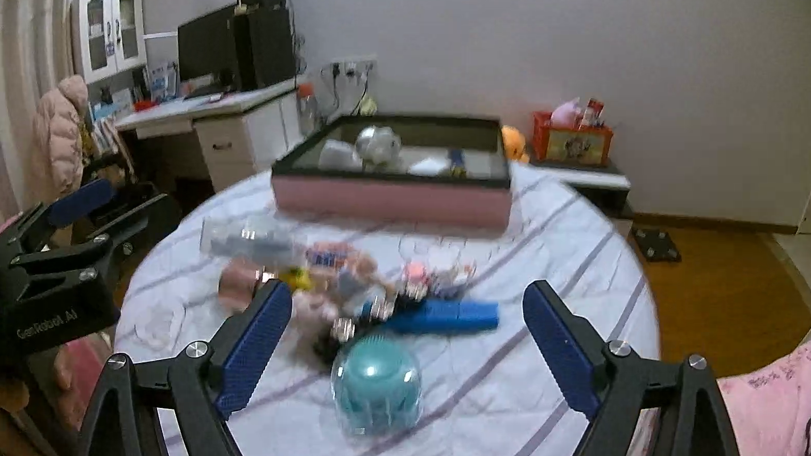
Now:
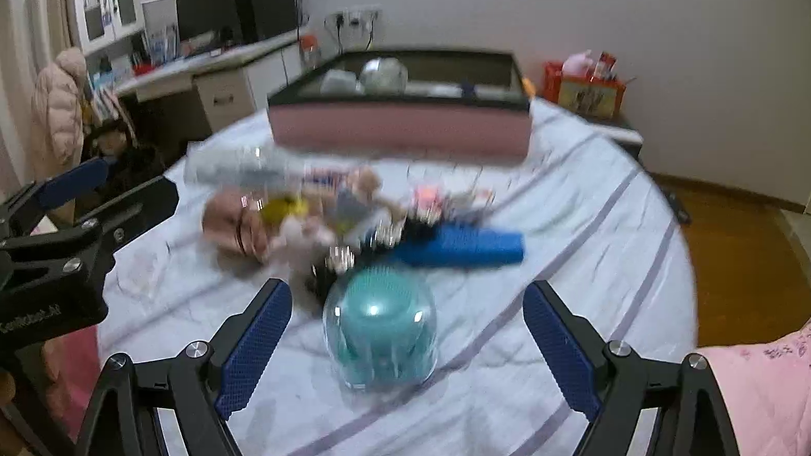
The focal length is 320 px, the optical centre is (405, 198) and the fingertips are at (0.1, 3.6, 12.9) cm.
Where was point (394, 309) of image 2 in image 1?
[387, 370]
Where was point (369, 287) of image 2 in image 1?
[367, 352]
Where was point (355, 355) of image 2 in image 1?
[356, 408]
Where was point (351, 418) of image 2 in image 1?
[353, 455]
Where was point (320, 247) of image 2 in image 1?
[325, 320]
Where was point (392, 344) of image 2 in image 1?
[386, 398]
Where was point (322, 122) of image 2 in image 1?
[322, 194]
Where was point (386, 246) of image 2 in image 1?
[380, 319]
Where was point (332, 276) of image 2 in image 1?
[336, 344]
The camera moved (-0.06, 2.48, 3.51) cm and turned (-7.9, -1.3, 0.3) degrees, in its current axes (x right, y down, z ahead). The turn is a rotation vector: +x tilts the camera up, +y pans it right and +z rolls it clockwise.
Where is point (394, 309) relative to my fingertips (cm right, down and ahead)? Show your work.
In image 1: (387, 370)
Lens distortion: too large to triangulate
Depth ≈ 14.2 cm
Right of the camera ≈ -0.5 cm
Down from the camera ≈ 5.2 cm
Offset = (right, down, depth) − fingertips = (-0.5, 5.2, 14.2) − (0.1, 3.6, 12.9) = (-0.6, 1.6, 1.3) cm
If I closed now, would that point be between the fingertips? maybe
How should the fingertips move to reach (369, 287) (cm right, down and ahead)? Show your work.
In image 1: (367, 352)
Lens distortion: too large to triangulate
Depth ≈ 15.4 cm
Right of the camera = (x − centre x) × depth / focal length = (369 − 405) × 15.4 / 320 = -1.7 cm
Down from the camera = (y − centre y) × depth / focal length = (287 − 198) × 15.4 / 320 = 4.3 cm
Offset = (right, down, depth) − fingertips = (-1.7, 4.3, 15.4) − (0.1, 3.6, 12.9) = (-1.8, 0.7, 2.5) cm
If I closed now, would that point be between the fingertips? no
